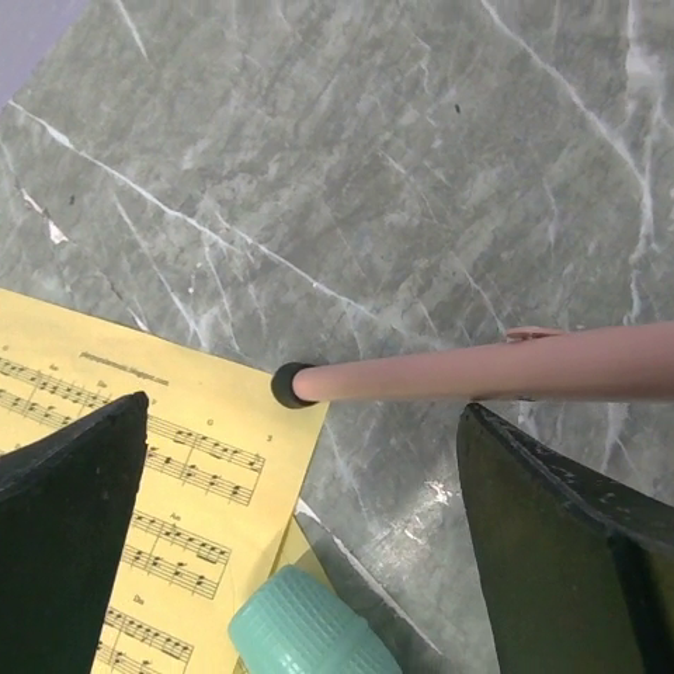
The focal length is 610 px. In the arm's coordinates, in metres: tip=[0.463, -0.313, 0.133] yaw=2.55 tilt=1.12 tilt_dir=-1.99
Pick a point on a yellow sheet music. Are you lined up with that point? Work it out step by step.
Yellow sheet music: pixel (40, 361)
Spot straight below the gripper: (399, 434)
Offset right in the image ≈ -0.184 m
Offset up in the image ≈ 0.037 m
Image right, in the arm's axes = (cos(yaw), sin(yaw)) = (cos(2.55), sin(2.55)) = (-0.830, 0.558)
Image up, in the arm's axes = (-sin(yaw), cos(yaw)) = (-0.558, -0.830)
Move = offset right × image right + offset up × image up = -0.184 × (-0.830, 0.558) + 0.037 × (-0.558, -0.830) = (0.132, -0.133) m
New position = tip + move = (0.463, -0.313) + (0.132, -0.133) = (0.595, -0.446) m
Length of the move = √(0.132² + (-0.133)²) = 0.187 m
Lined up (within 0.02 m)? 0.187 ≥ 0.02, so no
